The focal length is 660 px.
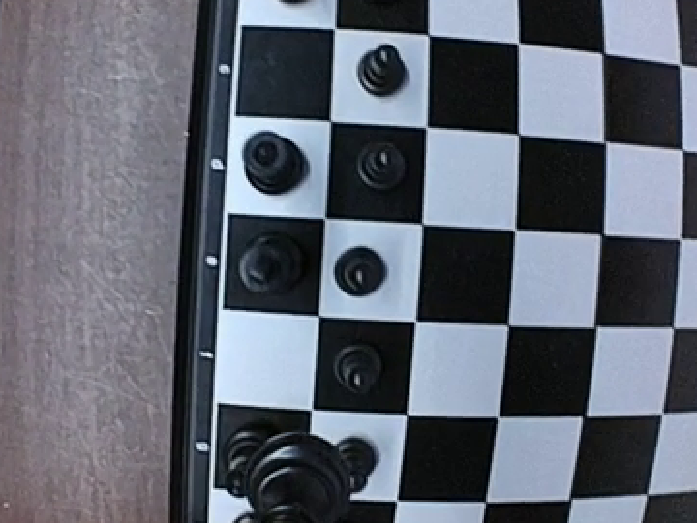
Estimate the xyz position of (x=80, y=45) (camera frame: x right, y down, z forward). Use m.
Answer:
(-0.099, -0.080, 0.221)

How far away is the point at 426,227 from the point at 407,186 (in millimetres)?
15

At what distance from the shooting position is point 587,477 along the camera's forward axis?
220mm

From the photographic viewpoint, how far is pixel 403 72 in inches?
8.11

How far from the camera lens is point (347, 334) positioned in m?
0.21

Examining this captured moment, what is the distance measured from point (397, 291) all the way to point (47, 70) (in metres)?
0.15

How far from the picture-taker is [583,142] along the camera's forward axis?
0.21 metres

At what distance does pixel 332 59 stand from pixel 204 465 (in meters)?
0.14

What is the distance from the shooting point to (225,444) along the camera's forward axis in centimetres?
21.0

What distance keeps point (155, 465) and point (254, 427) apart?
0.05 m

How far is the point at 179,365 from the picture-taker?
0.698 feet

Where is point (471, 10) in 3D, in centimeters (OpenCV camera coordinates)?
(4.3, -8.4, 21.0)

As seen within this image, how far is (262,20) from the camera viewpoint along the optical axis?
207 millimetres

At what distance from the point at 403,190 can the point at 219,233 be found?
61 mm

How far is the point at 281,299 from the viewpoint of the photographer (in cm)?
21.2

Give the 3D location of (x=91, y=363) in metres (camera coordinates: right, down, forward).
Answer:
(-0.093, 0.038, 0.227)

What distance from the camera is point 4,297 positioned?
8.84 inches

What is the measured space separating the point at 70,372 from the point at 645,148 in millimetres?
223
